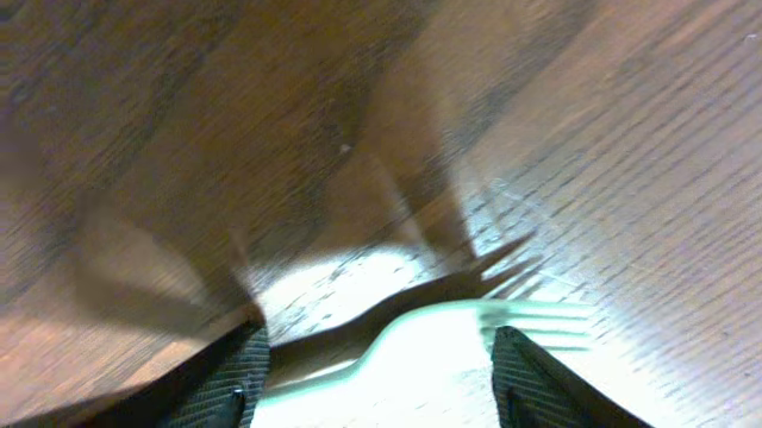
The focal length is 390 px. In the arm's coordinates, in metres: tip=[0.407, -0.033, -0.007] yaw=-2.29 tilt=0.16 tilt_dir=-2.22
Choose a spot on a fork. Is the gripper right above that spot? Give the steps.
Fork: at (441, 346)
Spot straight below the gripper: (372, 334)
Offset right in the image ≈ 0.019 m
Offset up in the image ≈ -0.006 m
Image right, in the arm's axes = (cos(yaw), sin(yaw)) = (cos(-2.29), sin(-2.29)) = (-0.659, -0.752)
Image up, in the arm's axes = (-sin(yaw), cos(yaw)) = (0.752, -0.659)
Move = offset right × image right + offset up × image up = 0.019 × (-0.659, -0.752) + (-0.006) × (0.752, -0.659) = (-0.017, -0.010) m
Goal = tip + move = (0.407, -0.033) + (-0.017, -0.010) = (0.390, -0.043) m
Distance to move = √((-0.017)² + (-0.010)²) = 0.01972 m
Lined up (within 0.02 m)? 0.01972 < 0.02, so yes
